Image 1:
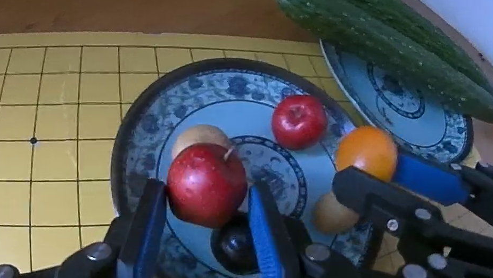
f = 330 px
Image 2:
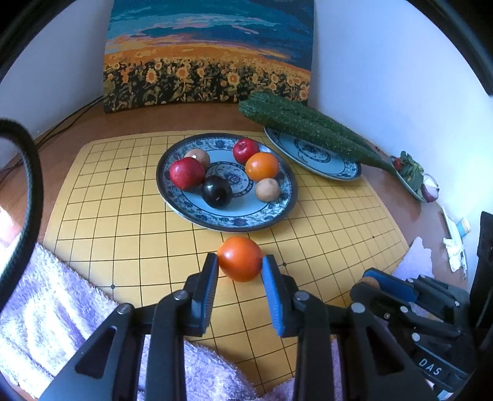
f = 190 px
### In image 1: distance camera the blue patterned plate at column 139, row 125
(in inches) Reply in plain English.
The blue patterned plate at column 139, row 125 sits about 6.1 in away.

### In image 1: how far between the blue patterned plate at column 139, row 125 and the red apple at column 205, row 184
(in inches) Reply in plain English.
Around 2.4 in, point to point.

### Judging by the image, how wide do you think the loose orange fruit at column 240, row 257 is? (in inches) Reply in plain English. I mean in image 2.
My estimate is 1.3 in.

